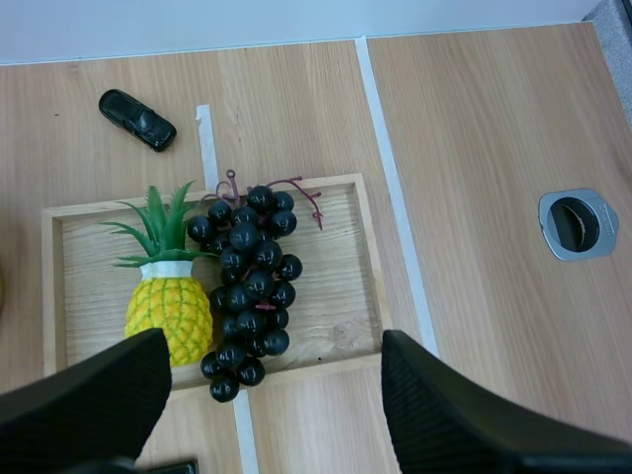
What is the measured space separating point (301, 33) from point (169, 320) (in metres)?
0.296

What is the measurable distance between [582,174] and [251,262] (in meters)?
0.345

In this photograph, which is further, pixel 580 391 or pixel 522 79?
pixel 522 79

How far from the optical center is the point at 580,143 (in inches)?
15.47

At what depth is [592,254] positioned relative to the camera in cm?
36.8

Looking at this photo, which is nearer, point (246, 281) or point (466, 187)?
point (246, 281)

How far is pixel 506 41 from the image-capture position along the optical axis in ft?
1.346

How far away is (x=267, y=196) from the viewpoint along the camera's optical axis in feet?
0.957

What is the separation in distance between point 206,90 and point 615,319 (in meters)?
0.443

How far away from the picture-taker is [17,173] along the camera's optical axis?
327 mm

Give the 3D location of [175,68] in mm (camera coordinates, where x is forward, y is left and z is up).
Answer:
(363, 137, 165)

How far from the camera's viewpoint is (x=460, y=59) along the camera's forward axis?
0.399 meters

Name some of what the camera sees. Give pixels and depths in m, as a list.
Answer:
- grapes [246, 286]: 0.268 m
- round metal grommet [579, 222]: 0.374 m
- car [137, 119]: 0.327 m

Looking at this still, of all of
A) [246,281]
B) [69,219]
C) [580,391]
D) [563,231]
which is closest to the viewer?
[246,281]

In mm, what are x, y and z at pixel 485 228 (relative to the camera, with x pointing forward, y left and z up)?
(362, -158, 12)

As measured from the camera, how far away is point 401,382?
0.313ft

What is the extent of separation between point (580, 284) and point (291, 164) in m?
0.296

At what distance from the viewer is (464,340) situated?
0.338 metres
